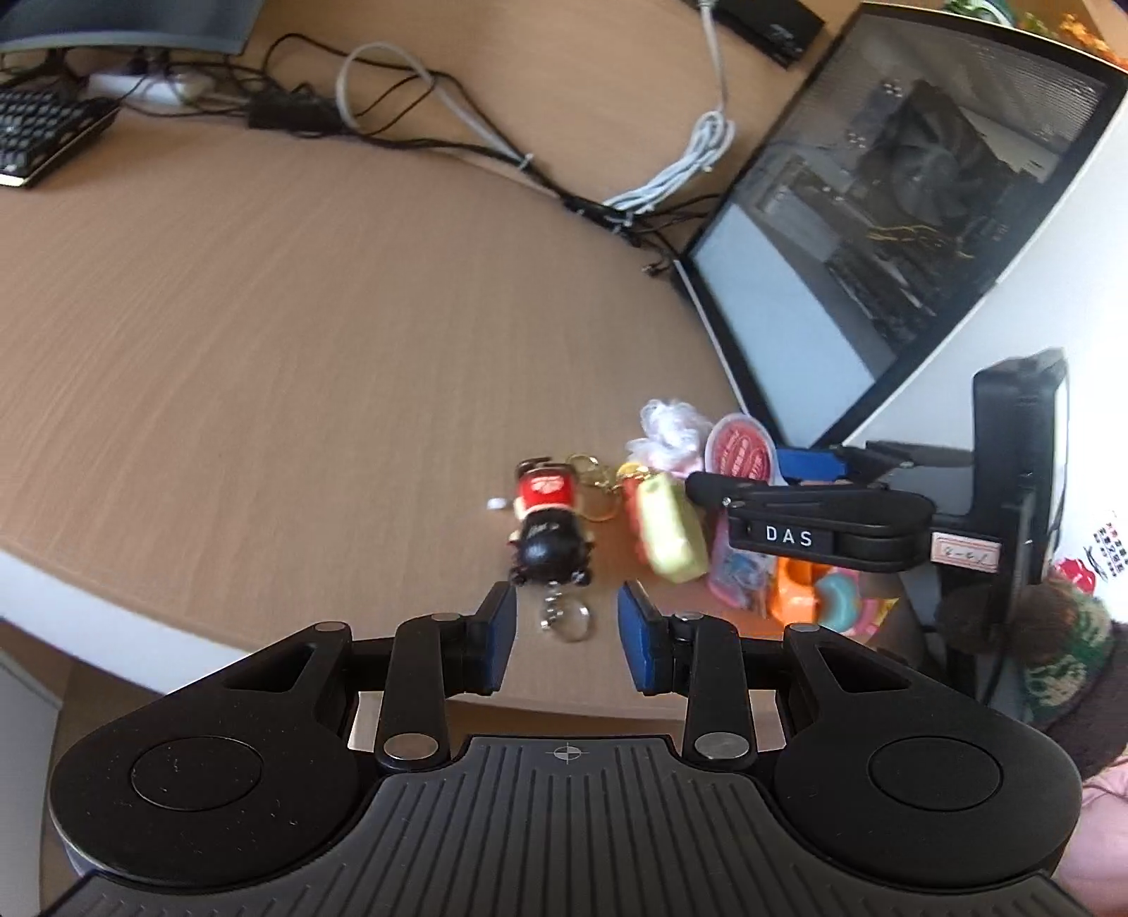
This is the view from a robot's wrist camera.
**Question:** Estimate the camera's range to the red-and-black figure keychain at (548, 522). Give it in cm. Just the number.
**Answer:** 23.5

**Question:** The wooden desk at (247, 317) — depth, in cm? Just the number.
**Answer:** 25.8

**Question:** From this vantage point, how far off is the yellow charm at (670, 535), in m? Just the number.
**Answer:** 0.264

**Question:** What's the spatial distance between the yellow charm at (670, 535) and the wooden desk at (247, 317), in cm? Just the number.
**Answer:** 25.6

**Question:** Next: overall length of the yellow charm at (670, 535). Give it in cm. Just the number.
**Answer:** 5.7

